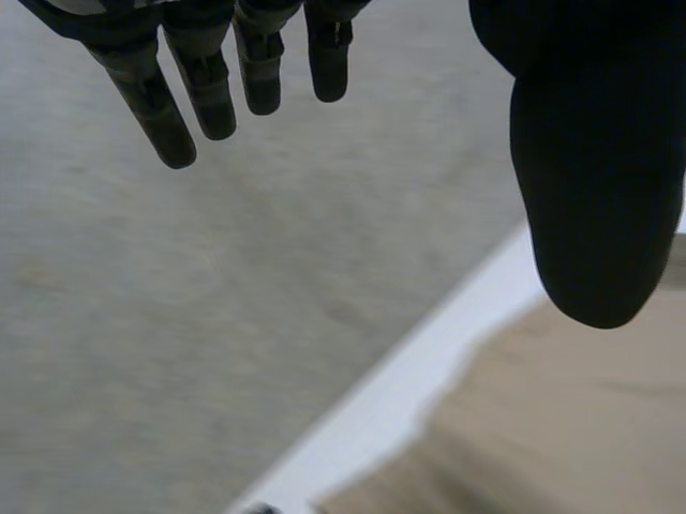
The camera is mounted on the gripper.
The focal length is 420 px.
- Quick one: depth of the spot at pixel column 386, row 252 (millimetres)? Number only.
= 684
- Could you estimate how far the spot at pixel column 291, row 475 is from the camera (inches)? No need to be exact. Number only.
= 21
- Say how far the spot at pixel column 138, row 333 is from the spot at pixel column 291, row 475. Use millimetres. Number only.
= 275
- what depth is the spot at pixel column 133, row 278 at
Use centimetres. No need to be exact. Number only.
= 56
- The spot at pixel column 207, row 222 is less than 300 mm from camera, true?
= no
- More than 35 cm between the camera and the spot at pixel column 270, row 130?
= yes
